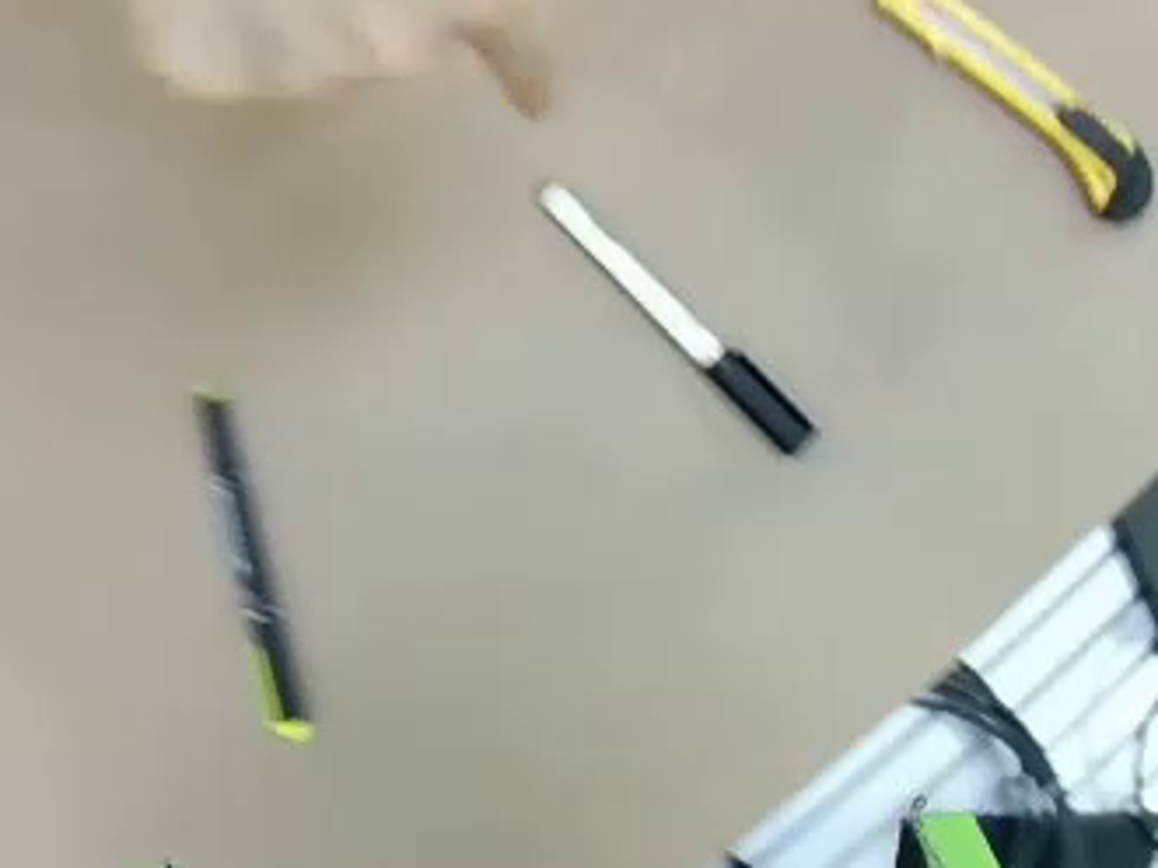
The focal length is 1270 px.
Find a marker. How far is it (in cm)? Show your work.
Location: (732, 372)
Opposite edges: (546, 186), (803, 443)
Size in the image = √((803 − 546)² + (443 − 186)²) = 363 px
True size ≈ 13.6 cm
Distance = focal length × true size / size in the image = 1270 × 13.6 / 363 = 47.6 cm
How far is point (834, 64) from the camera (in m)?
0.473
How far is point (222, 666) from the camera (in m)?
0.466
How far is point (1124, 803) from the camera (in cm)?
61.7
